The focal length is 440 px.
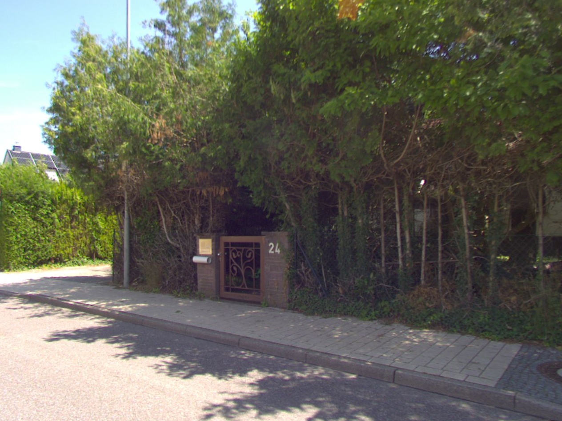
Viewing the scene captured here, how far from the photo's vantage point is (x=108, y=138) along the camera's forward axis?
9309 millimetres

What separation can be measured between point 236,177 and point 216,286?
225 centimetres

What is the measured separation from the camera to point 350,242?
23.5ft

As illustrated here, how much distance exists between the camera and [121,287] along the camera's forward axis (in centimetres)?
1010

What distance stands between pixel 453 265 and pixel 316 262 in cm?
206

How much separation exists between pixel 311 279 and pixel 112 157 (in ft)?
18.7

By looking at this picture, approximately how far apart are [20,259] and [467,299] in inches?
562

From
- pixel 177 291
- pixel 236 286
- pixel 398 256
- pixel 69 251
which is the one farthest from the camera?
pixel 69 251

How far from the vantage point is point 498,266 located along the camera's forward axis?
21.7 feet

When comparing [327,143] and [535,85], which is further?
[327,143]

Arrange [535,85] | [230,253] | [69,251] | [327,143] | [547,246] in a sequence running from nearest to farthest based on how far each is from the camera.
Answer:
1. [535,85]
2. [547,246]
3. [327,143]
4. [230,253]
5. [69,251]

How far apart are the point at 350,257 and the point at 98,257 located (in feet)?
42.0

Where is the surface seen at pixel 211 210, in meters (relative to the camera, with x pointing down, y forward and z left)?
(0.01, 8.86, 1.41)

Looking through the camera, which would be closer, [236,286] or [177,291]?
[177,291]

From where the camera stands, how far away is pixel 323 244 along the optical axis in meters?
7.81

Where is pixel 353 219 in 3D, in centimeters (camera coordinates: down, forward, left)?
(14, 721, -114)

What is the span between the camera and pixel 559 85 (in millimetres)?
4948

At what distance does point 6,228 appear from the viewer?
14.3 metres

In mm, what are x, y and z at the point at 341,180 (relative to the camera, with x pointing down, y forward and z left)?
(-445, 6994, -916)

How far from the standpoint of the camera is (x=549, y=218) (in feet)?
18.7

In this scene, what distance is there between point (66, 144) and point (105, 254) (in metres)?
8.05

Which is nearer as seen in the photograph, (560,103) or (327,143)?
(560,103)

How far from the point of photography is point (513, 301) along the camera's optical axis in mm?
5913
